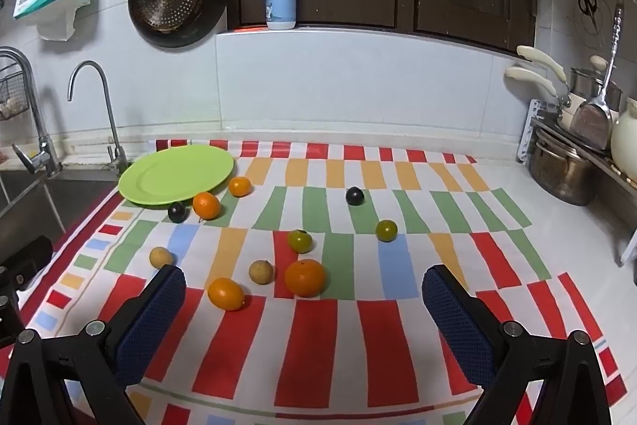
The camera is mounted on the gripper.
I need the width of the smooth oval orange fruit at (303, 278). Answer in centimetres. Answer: ~4.1 centimetres
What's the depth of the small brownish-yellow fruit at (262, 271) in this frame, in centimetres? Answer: ~28.5 centimetres
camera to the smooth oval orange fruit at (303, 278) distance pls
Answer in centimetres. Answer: ~26.8 centimetres
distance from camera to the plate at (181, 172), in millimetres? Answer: ~500 millimetres
